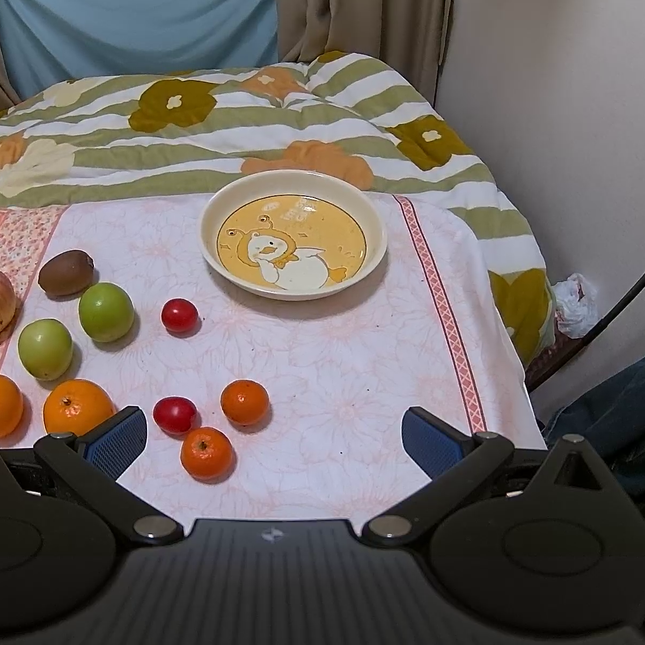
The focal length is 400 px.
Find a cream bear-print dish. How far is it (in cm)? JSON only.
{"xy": [284, 233], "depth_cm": 44.1}
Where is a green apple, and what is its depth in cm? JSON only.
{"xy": [45, 347], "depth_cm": 31.1}
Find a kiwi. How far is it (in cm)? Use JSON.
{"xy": [66, 275], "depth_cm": 38.0}
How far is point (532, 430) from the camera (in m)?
0.247
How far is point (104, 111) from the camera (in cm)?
100.6
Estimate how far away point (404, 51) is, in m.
1.222
